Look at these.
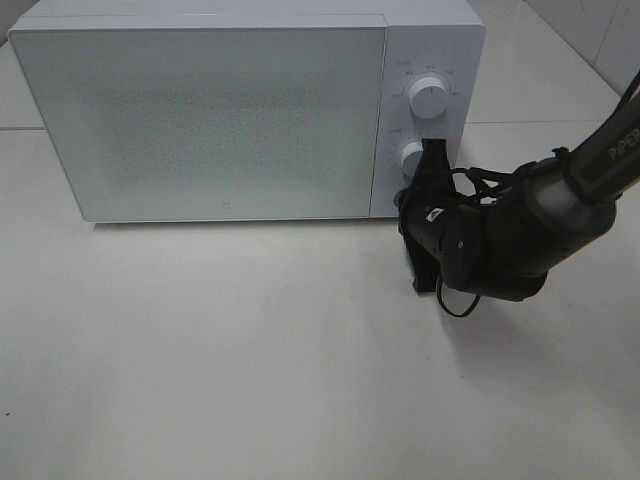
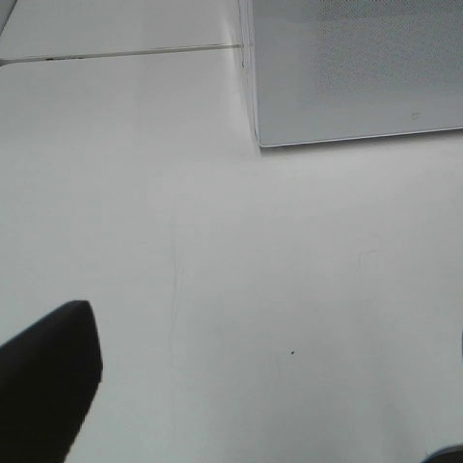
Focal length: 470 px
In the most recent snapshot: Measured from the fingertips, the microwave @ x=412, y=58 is 41.3 cm away.
